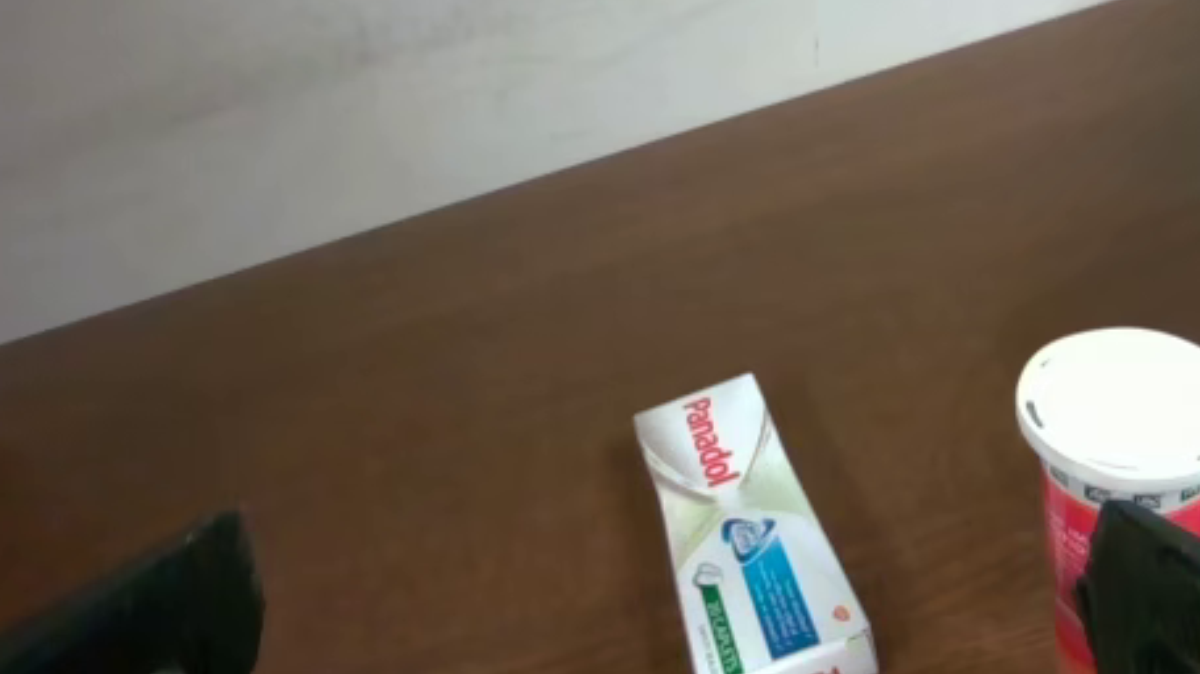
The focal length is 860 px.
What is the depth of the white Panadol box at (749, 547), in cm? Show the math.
Actual span ~ 4.8 cm
Endpoints: (673, 575), (817, 524)
Span in the image = sqrt((817 - 673)**2 + (575 - 524)**2) = 153 px
Depth = focal length * actual span / span in the image = 860 * 4.8 / 153 = 27.0 cm
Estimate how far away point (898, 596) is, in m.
0.27
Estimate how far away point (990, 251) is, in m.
0.41
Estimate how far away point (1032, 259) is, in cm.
39.2
